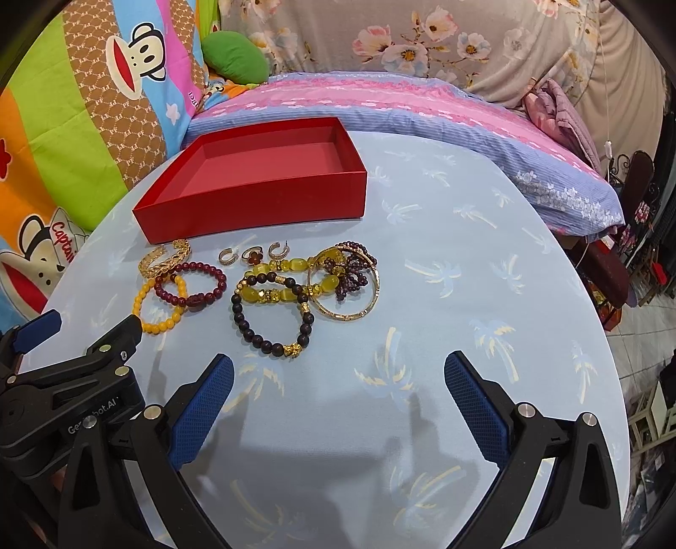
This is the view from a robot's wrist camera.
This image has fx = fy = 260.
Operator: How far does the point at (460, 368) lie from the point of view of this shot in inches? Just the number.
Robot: 3.8
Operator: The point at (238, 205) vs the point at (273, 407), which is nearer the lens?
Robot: point at (273, 407)
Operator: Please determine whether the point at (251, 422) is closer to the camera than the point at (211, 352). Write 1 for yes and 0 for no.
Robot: 1
